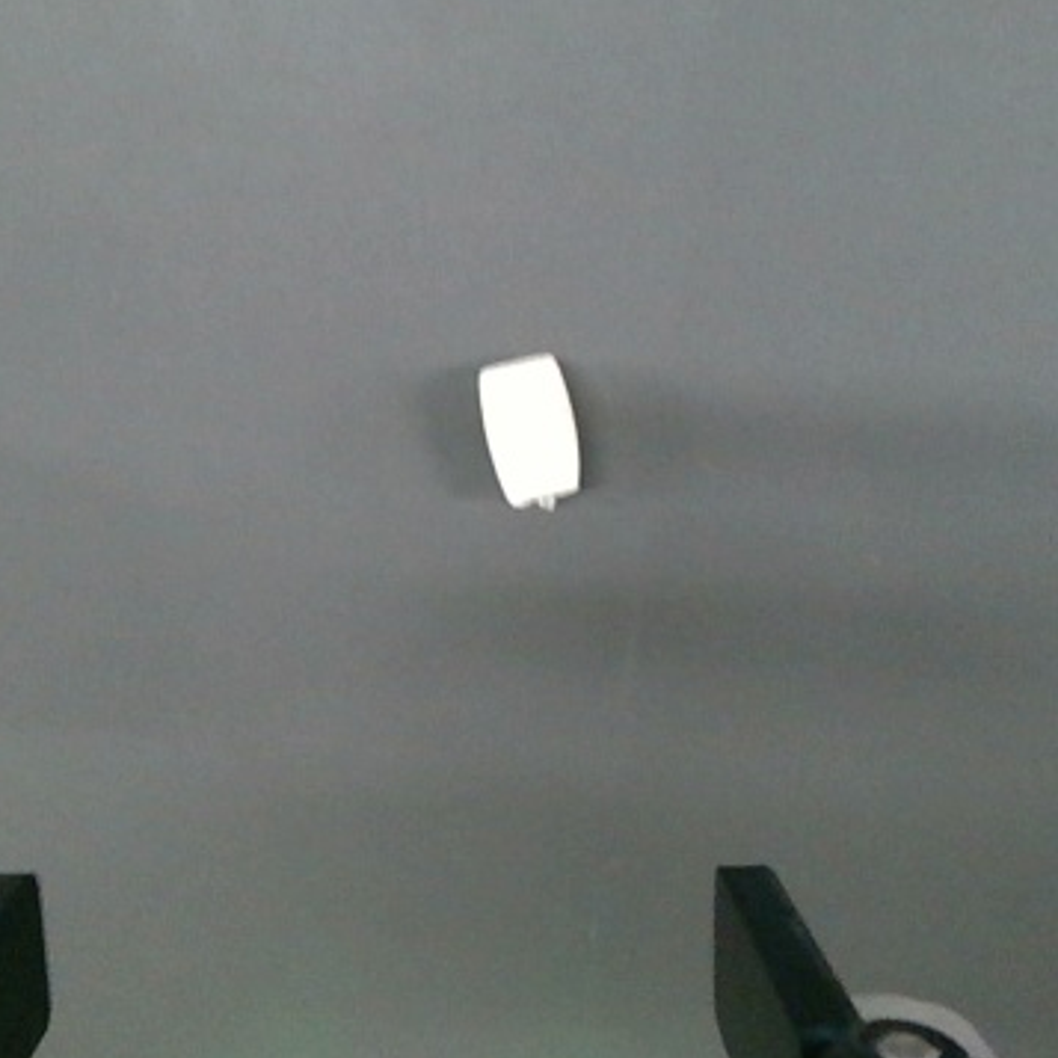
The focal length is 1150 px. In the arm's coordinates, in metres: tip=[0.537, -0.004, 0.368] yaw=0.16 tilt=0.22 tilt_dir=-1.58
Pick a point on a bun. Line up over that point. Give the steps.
Bun: at (529, 434)
Spot straight below the gripper: (462, 400)
Gap right in the image: about 0.029 m
Gap up in the image: about -0.008 m
Image right, in the arm's axes = (cos(yaw), sin(yaw)) = (cos(0.16), sin(0.16)) = (0.987, 0.159)
Image up, in the arm's axes = (-sin(yaw), cos(yaw)) = (-0.159, 0.987)
Move = gap right * image right + gap up * image up = 0.029 * (0.987, 0.159) + (-0.008) * (-0.159, 0.987) = (0.030, -0.003) m
New position = tip + move = (0.537, -0.004) + (0.030, -0.003) = (0.567, -0.007) m
Length of the move = sqrt(0.030^2 + (-0.003)^2) = 0.030 m
Lined up before the move (within 0.02 m)? 0.030 >= 0.02, so no
